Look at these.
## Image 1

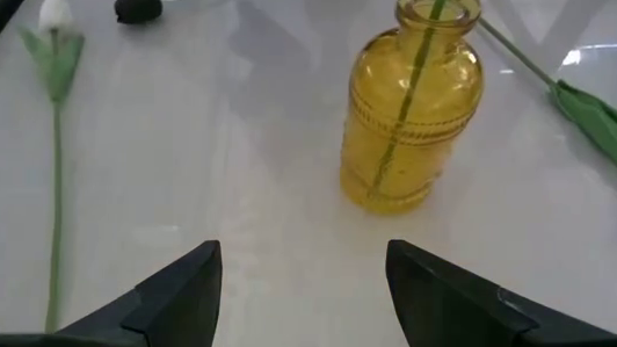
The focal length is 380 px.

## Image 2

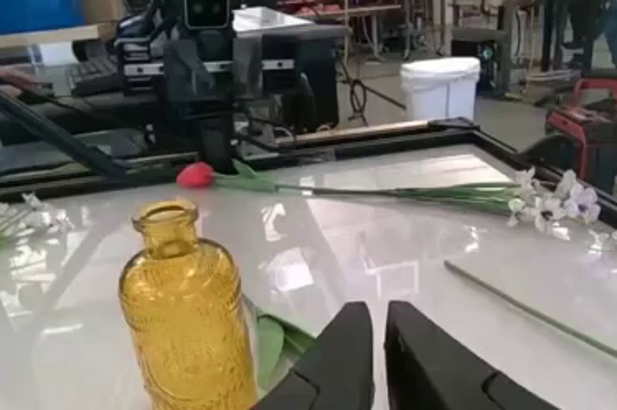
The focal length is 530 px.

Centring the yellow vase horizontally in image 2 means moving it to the right.
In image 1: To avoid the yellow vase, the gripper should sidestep left.
